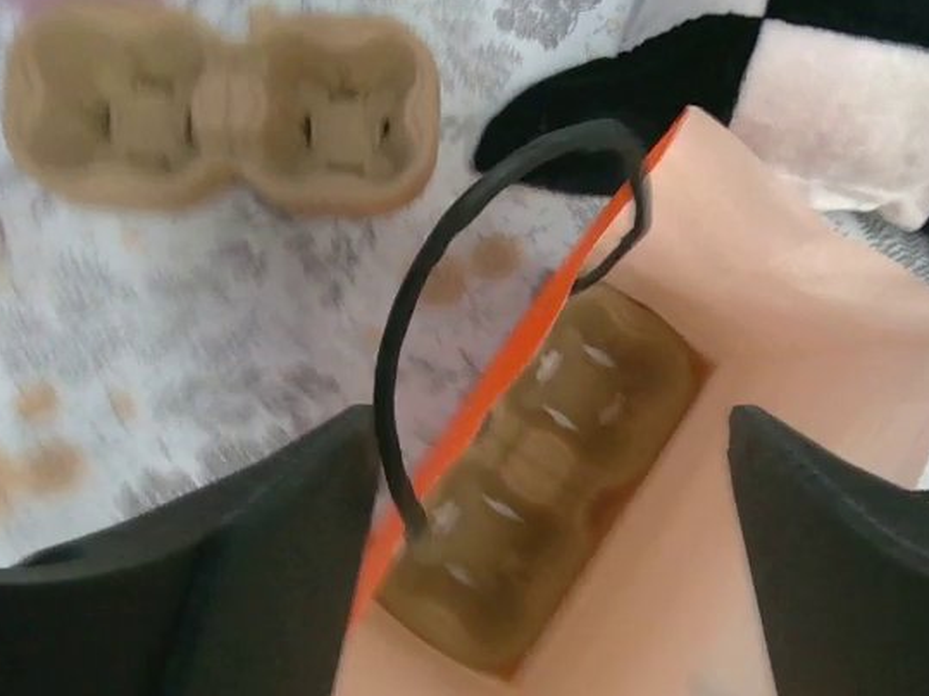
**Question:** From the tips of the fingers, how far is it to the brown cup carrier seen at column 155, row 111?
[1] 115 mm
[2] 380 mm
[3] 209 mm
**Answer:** 2

